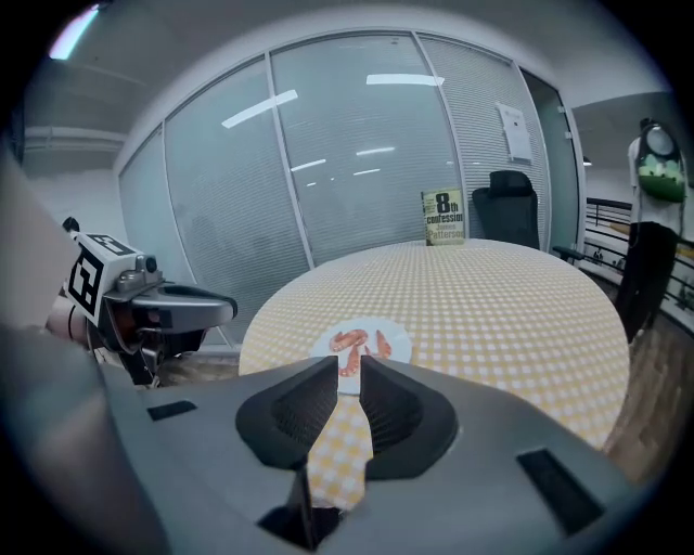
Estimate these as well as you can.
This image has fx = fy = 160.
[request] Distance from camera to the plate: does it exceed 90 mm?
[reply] yes
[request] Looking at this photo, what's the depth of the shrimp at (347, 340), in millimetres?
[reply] 259
